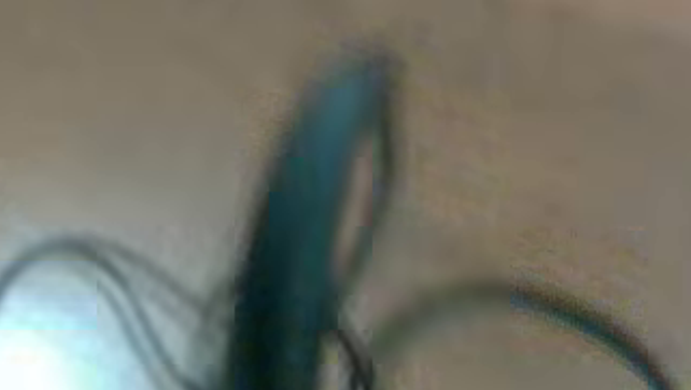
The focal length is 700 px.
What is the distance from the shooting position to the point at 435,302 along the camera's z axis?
0.315 metres

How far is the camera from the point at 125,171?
372 millimetres

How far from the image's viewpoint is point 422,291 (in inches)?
12.50

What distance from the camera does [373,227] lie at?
32.7cm

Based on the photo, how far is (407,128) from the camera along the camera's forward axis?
1.066ft

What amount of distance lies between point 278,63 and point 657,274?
188 millimetres

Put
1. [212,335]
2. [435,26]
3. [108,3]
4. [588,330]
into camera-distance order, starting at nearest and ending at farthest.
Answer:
[588,330], [435,26], [212,335], [108,3]

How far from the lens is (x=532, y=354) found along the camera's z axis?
30.2 centimetres

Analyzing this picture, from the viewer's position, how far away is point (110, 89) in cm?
38.0

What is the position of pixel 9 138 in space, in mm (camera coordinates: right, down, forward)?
(-206, -35, 402)

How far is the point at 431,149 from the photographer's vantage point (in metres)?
0.321

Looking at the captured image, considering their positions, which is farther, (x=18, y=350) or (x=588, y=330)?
(x=18, y=350)

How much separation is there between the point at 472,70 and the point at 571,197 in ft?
0.223

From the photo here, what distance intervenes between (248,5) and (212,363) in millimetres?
183

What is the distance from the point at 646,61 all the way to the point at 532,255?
8.8 centimetres

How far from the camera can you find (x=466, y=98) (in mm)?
318

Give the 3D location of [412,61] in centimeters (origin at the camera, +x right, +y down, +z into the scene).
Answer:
(2.9, -6.1, 32.6)

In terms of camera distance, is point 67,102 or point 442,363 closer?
point 442,363

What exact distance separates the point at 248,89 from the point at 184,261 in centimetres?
9.5

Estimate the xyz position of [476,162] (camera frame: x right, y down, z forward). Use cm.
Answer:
(5.5, -1.4, 31.4)

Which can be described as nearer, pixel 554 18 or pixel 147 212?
pixel 554 18

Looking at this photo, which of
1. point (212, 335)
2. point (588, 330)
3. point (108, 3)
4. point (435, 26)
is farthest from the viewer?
point (108, 3)

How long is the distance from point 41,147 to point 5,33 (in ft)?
0.268
